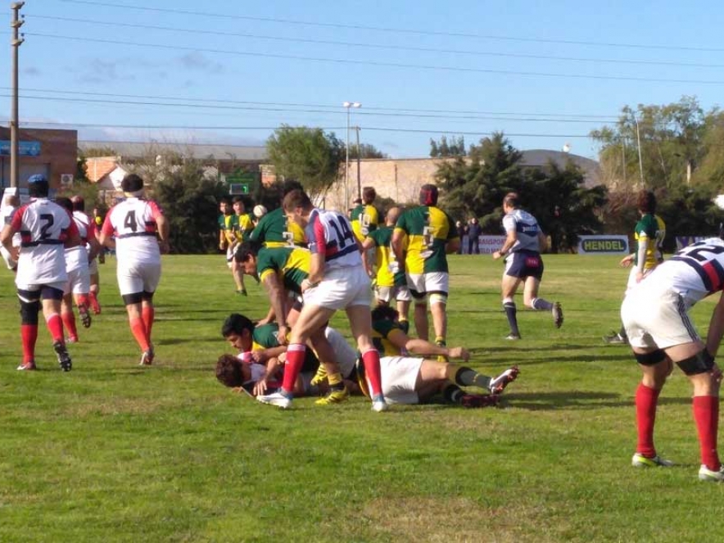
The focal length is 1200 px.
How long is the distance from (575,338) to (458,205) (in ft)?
165

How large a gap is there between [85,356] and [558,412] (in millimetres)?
5999

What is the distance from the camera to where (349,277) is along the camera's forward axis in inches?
377

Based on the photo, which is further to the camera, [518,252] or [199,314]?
[199,314]

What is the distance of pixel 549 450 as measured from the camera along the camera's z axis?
8.20 metres

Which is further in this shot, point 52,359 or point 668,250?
point 668,250

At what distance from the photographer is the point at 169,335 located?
639 inches

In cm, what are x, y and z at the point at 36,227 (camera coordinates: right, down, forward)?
(-330, -45, 1217)

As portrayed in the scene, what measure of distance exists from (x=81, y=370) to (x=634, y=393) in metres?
5.55

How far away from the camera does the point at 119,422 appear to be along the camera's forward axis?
9363mm

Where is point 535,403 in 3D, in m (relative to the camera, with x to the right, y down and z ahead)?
(1.49, 1.13, 10.35)

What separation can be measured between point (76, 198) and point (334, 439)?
962 cm

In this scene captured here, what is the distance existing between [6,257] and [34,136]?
60261 mm

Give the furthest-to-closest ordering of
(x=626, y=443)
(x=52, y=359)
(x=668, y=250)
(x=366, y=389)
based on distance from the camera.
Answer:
1. (x=668, y=250)
2. (x=52, y=359)
3. (x=366, y=389)
4. (x=626, y=443)

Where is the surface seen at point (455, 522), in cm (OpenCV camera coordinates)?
(49, 132, 634)

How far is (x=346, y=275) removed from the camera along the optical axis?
957 centimetres

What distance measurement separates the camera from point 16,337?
1584cm

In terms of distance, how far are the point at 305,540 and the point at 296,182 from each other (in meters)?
4.89

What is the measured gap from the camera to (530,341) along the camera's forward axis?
15453 mm

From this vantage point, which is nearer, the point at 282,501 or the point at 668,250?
the point at 282,501

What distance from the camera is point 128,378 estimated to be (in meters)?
11.8

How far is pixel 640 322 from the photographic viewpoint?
24.0ft

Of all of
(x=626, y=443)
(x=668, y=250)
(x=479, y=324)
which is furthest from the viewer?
(x=668, y=250)
